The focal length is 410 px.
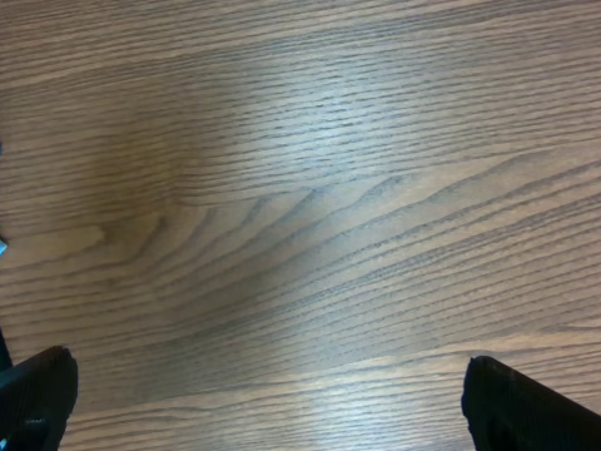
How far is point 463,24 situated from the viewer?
0.244 m

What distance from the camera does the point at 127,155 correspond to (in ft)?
0.771

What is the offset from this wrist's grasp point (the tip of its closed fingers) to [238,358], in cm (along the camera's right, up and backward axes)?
(-3.3, -5.3, -16.9)

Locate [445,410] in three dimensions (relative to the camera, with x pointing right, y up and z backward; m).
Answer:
(0.100, -0.128, -0.288)

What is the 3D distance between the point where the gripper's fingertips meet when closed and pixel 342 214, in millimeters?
169

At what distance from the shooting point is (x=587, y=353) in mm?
292

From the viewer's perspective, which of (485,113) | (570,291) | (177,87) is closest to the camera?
(177,87)

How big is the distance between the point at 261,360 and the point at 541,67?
25.2cm

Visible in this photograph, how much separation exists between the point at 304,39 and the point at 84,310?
213 mm

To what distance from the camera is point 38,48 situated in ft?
0.720

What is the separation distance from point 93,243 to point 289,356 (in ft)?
0.472

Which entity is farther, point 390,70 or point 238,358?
point 238,358

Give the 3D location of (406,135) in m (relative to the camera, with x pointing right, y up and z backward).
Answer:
(0.064, 0.054, -0.252)

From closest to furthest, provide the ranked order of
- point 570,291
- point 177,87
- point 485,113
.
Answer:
1. point 177,87
2. point 485,113
3. point 570,291

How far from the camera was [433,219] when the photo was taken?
0.263 meters

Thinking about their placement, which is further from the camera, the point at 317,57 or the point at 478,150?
the point at 478,150

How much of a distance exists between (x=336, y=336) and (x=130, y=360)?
0.442 feet

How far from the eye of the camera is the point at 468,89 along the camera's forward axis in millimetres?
251

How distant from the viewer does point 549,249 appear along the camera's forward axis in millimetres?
275

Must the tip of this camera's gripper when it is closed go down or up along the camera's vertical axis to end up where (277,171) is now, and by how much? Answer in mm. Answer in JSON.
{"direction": "up", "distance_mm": 67}

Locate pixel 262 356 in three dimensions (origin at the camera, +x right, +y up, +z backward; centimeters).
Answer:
(-2.5, -8.6, -26.6)

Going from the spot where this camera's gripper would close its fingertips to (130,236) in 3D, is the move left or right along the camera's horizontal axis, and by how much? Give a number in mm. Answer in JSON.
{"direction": "left", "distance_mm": 97}

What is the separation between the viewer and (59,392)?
0.085 metres

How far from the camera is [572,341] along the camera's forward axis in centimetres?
28.9

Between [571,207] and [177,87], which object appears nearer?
[177,87]

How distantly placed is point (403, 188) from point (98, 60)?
0.196 meters
